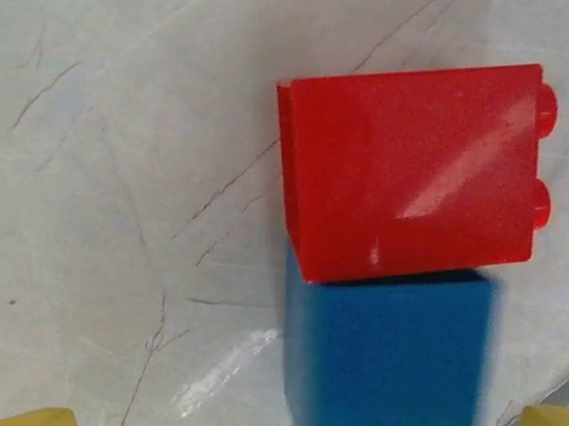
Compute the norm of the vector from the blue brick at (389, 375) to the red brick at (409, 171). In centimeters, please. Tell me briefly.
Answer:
I get 3 centimeters.
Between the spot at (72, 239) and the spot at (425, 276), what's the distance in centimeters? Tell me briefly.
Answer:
I get 7 centimeters.
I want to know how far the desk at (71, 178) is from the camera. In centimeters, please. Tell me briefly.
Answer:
11 centimeters from the camera.
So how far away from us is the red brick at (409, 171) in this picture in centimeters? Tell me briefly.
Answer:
Maybe 8 centimeters.
